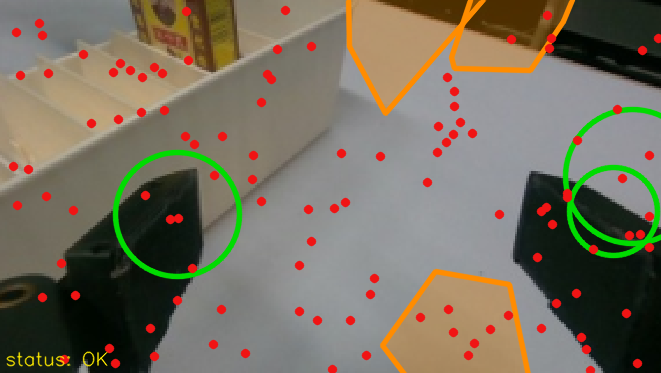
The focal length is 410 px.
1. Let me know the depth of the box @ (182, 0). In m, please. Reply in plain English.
The depth is 0.218 m.
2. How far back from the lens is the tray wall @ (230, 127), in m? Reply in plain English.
Estimated at 0.187 m.
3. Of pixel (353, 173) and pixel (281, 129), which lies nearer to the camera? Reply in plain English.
It's pixel (281, 129).
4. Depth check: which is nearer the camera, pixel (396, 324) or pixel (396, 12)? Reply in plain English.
pixel (396, 324)
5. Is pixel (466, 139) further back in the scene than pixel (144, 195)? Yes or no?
Yes.
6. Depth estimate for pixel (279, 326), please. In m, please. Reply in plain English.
It's about 0.188 m away.
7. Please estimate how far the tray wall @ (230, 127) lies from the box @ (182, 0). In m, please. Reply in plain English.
That's roughly 0.088 m.
